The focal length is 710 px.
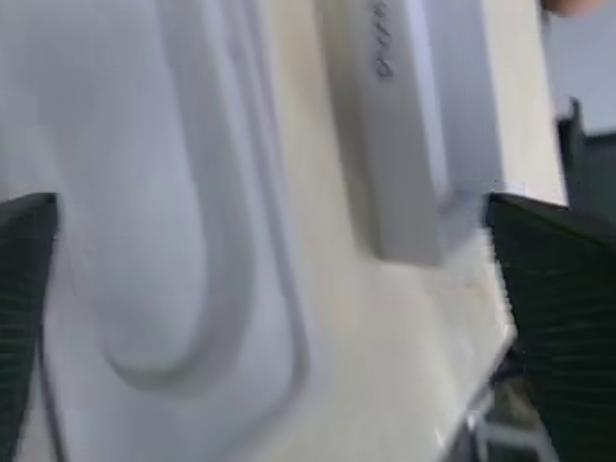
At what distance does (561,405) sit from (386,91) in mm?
196

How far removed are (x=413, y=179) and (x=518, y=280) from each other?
0.596 feet

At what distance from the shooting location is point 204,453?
0.607 ft

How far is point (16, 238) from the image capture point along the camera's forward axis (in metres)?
0.08

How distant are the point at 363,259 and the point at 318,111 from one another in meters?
0.07

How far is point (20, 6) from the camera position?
0.13m

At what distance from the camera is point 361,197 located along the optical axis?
10.77 inches

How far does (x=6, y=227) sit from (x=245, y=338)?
0.404 feet

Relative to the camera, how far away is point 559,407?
0.289 feet

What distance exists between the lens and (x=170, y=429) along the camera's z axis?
0.17 metres

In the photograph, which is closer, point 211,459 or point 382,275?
point 211,459

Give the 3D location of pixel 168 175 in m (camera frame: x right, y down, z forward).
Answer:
(-0.034, -0.013, 0.170)

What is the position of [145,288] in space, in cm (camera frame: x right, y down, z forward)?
(-3.8, 1.3, 16.4)

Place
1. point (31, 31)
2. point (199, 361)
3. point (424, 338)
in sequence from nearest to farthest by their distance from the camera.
point (31, 31), point (199, 361), point (424, 338)

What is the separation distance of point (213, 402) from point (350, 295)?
9.2cm

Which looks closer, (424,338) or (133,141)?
(133,141)

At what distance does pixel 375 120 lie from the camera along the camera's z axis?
0.895 feet

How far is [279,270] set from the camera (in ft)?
0.70

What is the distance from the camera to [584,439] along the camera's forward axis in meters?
0.08

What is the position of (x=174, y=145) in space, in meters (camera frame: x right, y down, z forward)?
(-0.033, -0.021, 0.171)

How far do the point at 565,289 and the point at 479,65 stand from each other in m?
0.27

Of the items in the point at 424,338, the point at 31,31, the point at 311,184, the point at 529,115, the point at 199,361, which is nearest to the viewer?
the point at 31,31
